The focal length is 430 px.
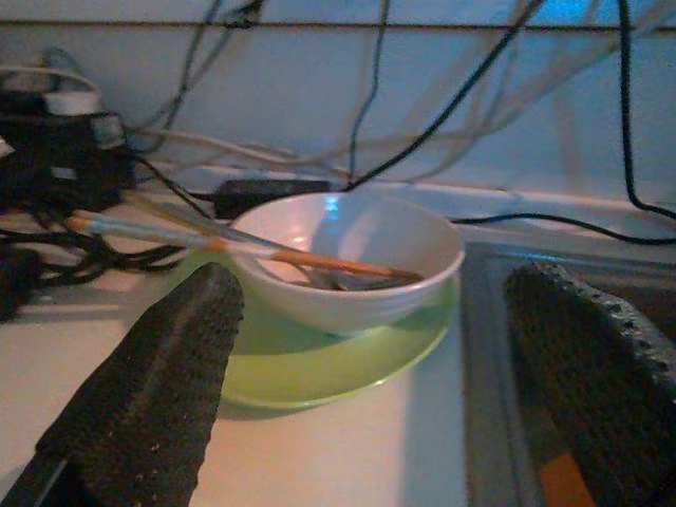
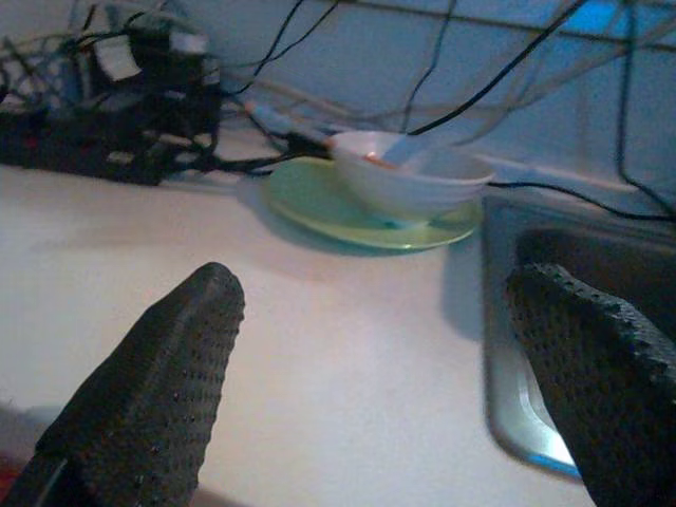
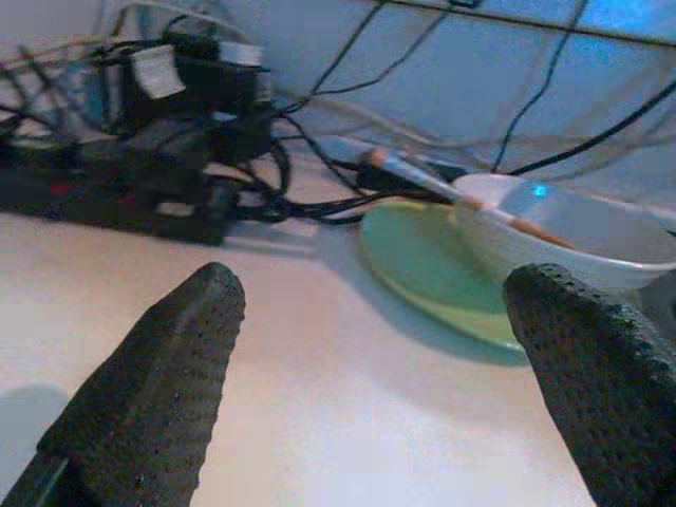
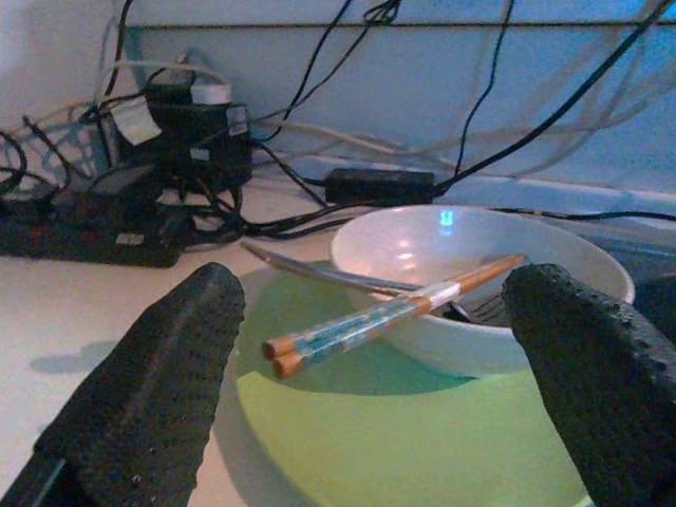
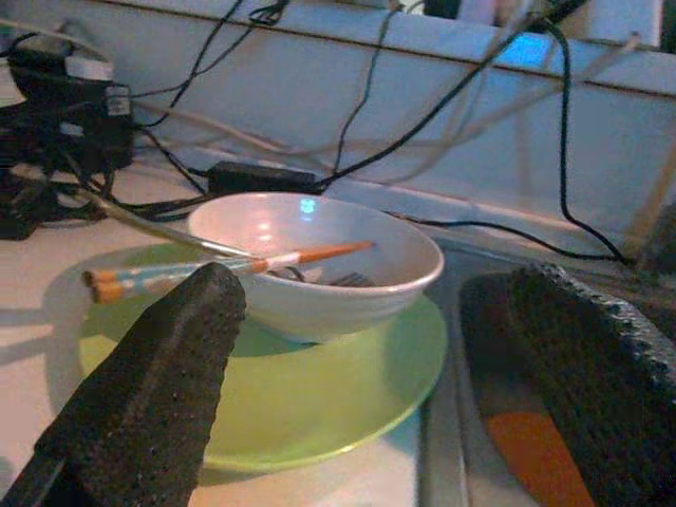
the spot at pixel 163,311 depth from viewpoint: 3 inches
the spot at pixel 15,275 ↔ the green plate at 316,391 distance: 9 inches
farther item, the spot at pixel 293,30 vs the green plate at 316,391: the spot at pixel 293,30
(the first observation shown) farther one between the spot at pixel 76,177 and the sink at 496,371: the spot at pixel 76,177
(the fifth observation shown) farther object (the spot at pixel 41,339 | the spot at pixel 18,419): the spot at pixel 41,339
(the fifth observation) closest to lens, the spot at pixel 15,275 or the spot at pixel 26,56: the spot at pixel 15,275
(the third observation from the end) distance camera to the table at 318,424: 8 inches
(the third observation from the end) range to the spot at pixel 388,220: 15 inches
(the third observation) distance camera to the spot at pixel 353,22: 19 inches
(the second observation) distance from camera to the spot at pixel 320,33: 23 inches
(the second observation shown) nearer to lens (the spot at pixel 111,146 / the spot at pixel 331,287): the spot at pixel 331,287
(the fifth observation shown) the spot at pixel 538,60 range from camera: 18 inches
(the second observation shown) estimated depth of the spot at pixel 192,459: 3 inches
